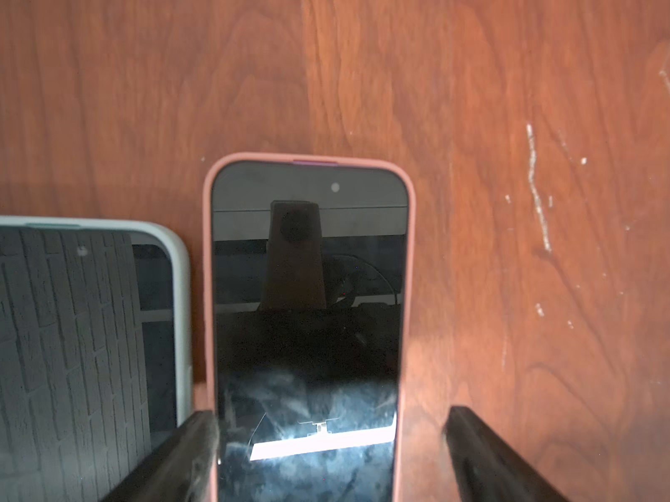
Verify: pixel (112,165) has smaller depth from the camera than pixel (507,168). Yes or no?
yes

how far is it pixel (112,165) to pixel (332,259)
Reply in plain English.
About 85 millimeters, straight-line.

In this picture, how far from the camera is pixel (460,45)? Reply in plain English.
Roughly 114 millimeters from the viewpoint.

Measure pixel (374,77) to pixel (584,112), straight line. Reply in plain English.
Around 96 millimeters, point to point.

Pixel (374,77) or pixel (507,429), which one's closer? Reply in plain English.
Pixel (374,77) is nearer.

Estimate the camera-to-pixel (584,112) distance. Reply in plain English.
Pixel (584,112) sits about 124 millimeters away.

